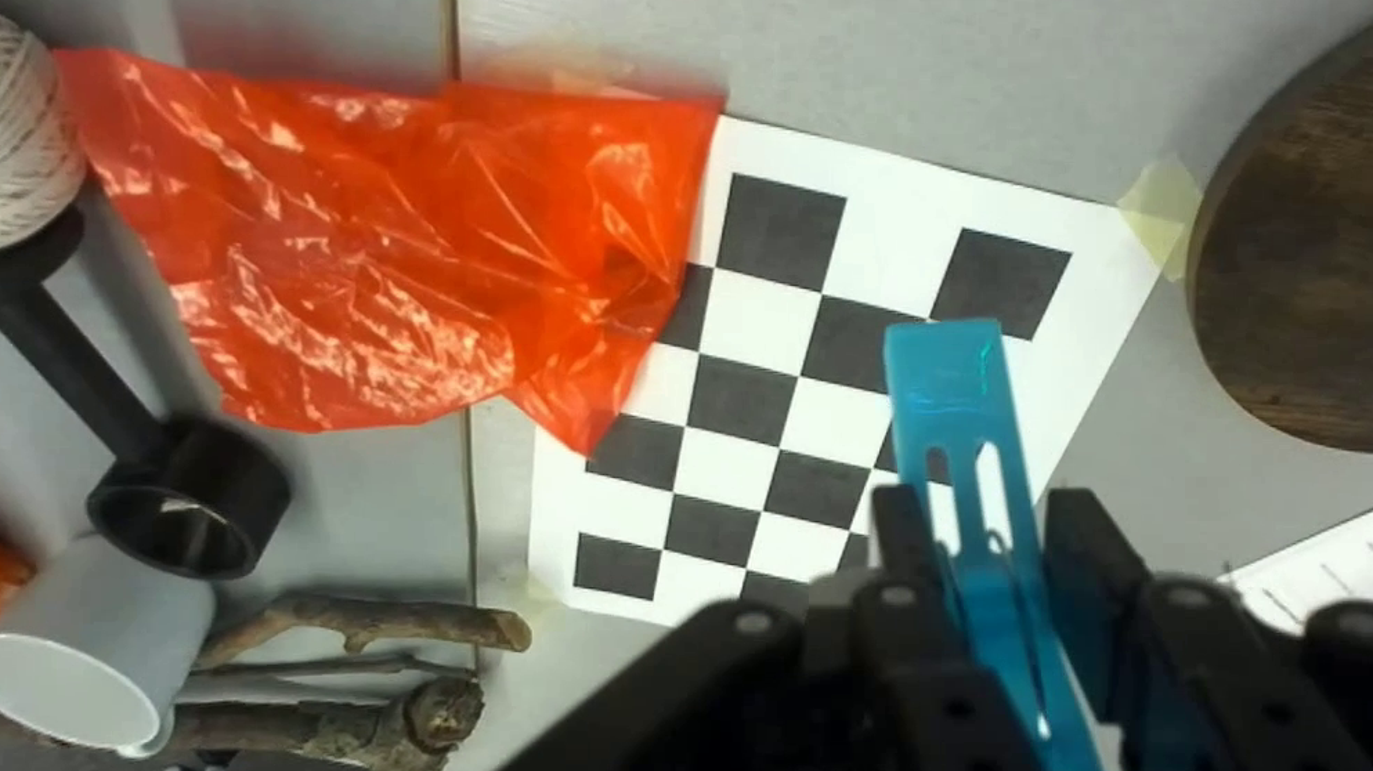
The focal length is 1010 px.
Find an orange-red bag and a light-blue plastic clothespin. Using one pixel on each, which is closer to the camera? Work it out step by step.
Orange-red bag: at (421, 250), depth ≈ 35.3 cm
Light-blue plastic clothespin: at (943, 357), depth ≈ 18.1 cm
Depths: 18.1 < 35.3
Closer: light-blue plastic clothespin
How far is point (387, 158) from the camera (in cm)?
33.0
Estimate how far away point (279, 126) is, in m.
0.319
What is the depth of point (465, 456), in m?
0.454
